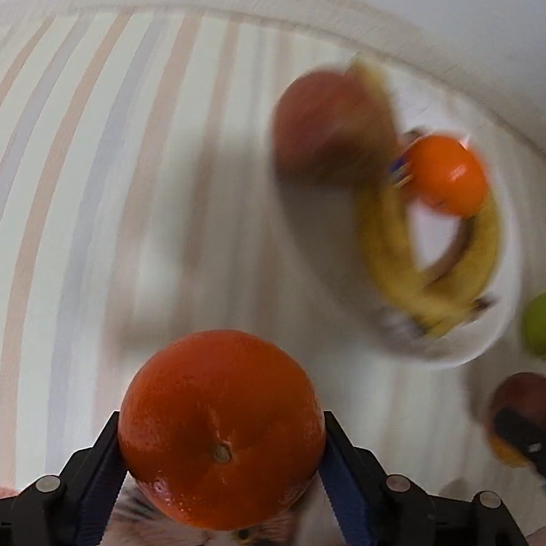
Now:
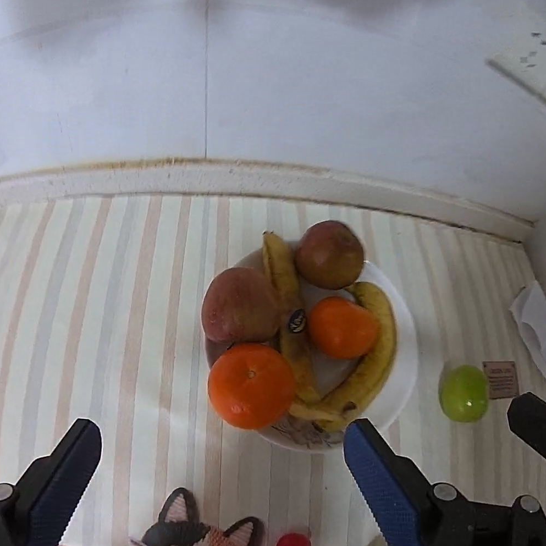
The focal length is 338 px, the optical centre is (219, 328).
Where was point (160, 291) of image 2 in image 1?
[193, 108]
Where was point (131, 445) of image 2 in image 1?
[129, 330]
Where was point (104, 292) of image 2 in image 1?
[108, 106]
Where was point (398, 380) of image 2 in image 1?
[498, 286]
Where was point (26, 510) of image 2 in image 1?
on the gripper
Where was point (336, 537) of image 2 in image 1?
hidden
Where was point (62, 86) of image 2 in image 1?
out of view
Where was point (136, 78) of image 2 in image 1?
out of view
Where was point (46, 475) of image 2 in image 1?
on the gripper
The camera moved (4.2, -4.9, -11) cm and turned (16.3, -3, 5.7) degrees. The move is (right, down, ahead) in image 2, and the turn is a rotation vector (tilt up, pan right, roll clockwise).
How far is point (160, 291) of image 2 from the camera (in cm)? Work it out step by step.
Match in image 1: (193, 108)
Lens distortion: too large to triangulate
Estimated depth ≈ 33.9 cm
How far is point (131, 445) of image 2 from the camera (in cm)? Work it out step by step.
Match in image 1: (129, 330)
Lens distortion: too large to triangulate
Estimated depth ≈ 28.4 cm
